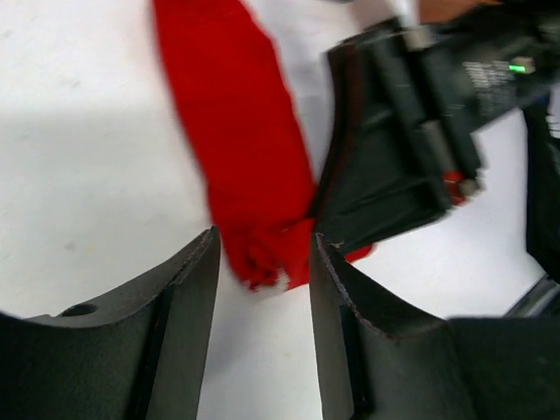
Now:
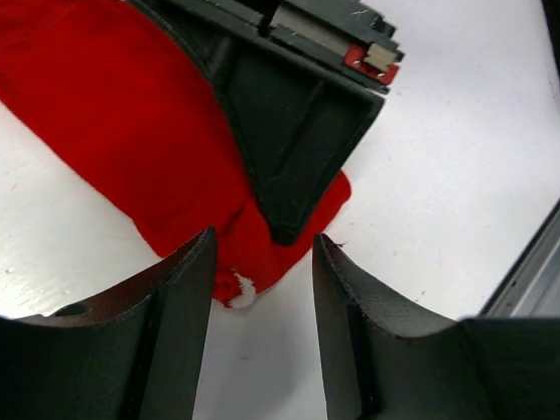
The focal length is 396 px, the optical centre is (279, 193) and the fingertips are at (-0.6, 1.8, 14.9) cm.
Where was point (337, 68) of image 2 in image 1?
[440, 178]
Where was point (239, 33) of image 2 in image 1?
[401, 116]
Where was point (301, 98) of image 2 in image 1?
[399, 178]
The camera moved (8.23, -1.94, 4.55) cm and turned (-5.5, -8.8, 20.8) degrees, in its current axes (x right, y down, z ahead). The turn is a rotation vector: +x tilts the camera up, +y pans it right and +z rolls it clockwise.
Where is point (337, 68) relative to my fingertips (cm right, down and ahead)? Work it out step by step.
Same point in image 1: (440, 178)
Lens distortion: small
With the camera's turn undone = (440, 178) rotated by (5.5, 8.8, -20.8) degrees = (493, 64)
Shift in x = 493 − 337 = 156 px
Pixels from centre = 493 − 279 = 214 px
Depth = (focal length × move right − pixels from centre × move ahead) / shift = (396 × 8.23 − 214 × 4.55) / 156 = (3259.08 − 973.7) / 156 = 2285.38 / 156 = 14.6 cm
Right of the camera = (x − centre x) × depth / focal length = (337 − 279) × 14.6 / 396 = 2.1 cm
Down from the camera = (y − centre y) × depth / focal length = (68 − 193) × 14.6 / 396 = -4.6 cm
From the fingertips = (right, down, depth) − fingertips = (2.1, -4.6, 14.6) − (-0.6, 1.8, 14.9) = (2.7, -6.4, -0.3) cm
Would closing now pinch that exact spot? no
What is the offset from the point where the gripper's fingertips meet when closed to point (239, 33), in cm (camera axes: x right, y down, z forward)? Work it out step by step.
Same point in image 1: (401, 116)
Lens distortion: small
With the camera's turn undone = (401, 116) rotated by (5.5, 8.8, -20.8) degrees = (428, 17)
Shift in x = 428 − 239 = 189 px
Pixels from centre = 428 − 279 = 149 px
Depth = (focal length × move right − pixels from centre × move ahead) / shift = (396 × 8.23 − 149 × 4.55) / 189 = (3259.08 − 677.95) / 189 = 2581.13 / 189 = 13.7 cm
Right of the camera = (x − centre x) × depth / focal length = (239 − 279) × 13.7 / 396 = -1.4 cm
Down from the camera = (y − centre y) × depth / focal length = (33 − 193) × 13.7 / 396 = -5.5 cm
From the fingertips = (right, down, depth) − fingertips = (-1.4, -5.5, 13.7) − (-0.6, 1.8, 14.9) = (-0.8, -7.3, -1.2) cm
Would closing now pinch that exact spot? no
